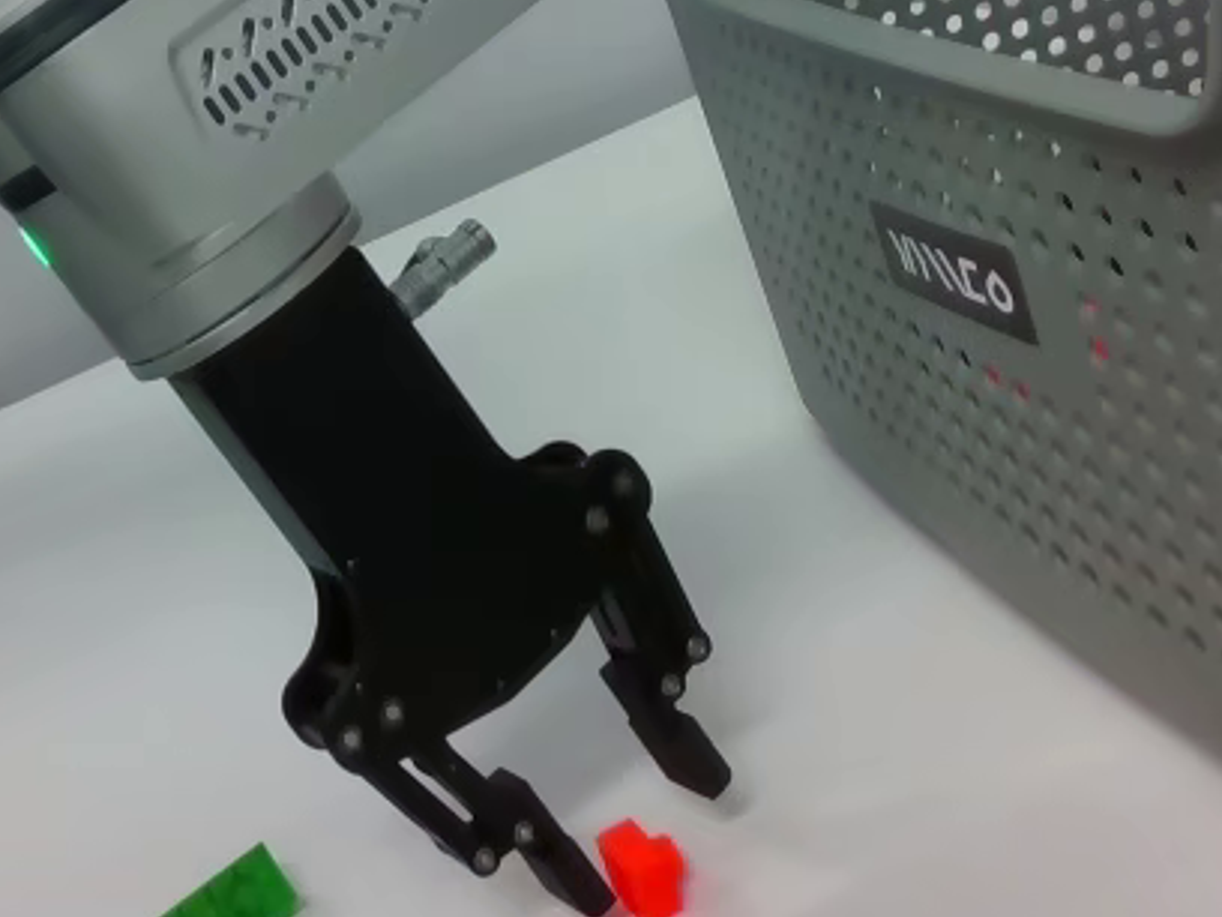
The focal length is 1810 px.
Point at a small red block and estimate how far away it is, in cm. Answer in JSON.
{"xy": [645, 870], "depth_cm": 39.1}
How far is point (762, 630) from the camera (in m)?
0.473
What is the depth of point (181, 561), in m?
0.622
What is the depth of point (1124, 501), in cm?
36.0
